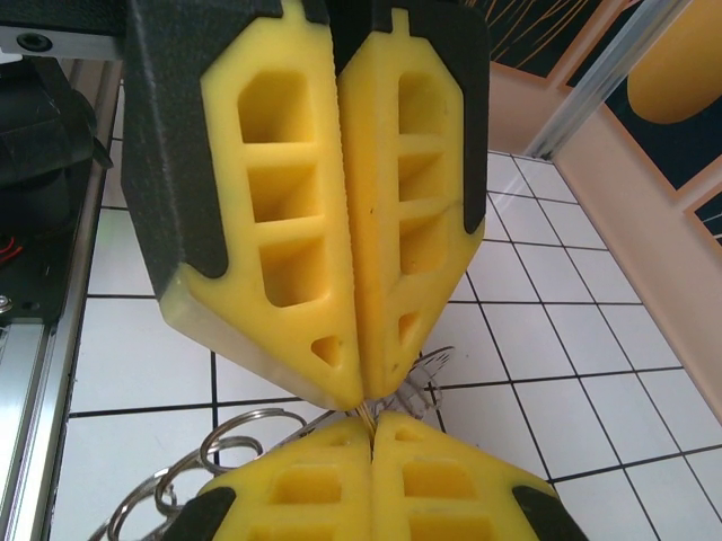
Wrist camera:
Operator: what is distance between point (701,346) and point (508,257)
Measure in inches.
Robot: 11.7 inches
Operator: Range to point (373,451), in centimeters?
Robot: 7.4 centimeters
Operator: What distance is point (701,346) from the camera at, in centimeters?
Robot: 60.7 centimeters
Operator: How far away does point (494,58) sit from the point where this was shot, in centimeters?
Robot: 69.3 centimeters
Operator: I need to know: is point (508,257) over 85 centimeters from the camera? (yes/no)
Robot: No
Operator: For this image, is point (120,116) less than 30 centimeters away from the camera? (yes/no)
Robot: No
